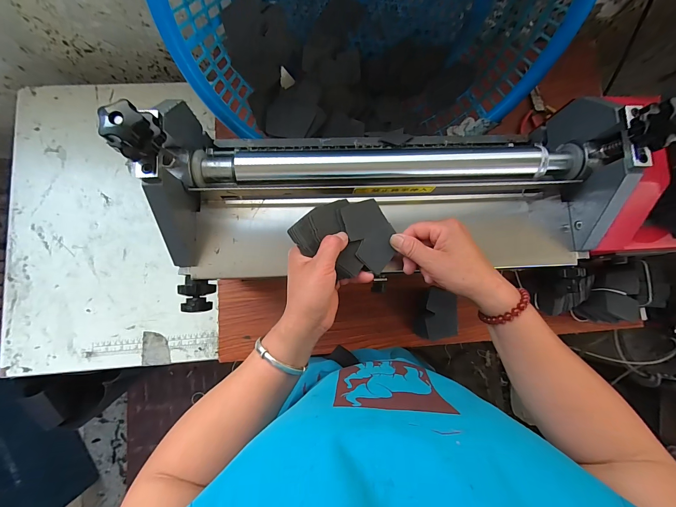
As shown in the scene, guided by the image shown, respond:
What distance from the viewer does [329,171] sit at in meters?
0.42

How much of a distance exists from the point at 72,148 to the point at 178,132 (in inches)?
15.77

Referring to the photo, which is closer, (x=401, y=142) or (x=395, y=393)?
(x=395, y=393)

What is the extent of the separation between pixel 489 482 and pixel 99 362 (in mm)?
629

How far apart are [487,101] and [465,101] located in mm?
37

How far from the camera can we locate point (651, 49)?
761 mm

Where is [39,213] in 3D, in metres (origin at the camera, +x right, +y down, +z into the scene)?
(-0.553, -0.073, 0.565)

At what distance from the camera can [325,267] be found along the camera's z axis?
306 mm

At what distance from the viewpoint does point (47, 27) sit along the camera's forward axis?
55.8 centimetres

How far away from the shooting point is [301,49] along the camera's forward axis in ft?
1.69

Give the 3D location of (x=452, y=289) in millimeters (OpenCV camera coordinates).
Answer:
(119, 37, 316)

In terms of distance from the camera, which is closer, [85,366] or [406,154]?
[406,154]

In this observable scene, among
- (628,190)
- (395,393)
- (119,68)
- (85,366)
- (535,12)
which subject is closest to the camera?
(395,393)

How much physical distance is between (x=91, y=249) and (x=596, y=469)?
770 mm

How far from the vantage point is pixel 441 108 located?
1.857ft

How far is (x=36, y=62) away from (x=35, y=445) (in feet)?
3.69

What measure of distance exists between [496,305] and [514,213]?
173 mm

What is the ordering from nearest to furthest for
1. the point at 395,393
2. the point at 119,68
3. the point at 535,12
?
the point at 395,393 < the point at 535,12 < the point at 119,68

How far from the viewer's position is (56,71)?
2.149ft

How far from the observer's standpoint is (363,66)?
53.5 centimetres

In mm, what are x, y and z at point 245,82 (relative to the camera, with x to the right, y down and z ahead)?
(-151, -281, 501)

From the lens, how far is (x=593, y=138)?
378 mm

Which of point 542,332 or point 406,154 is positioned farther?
point 406,154
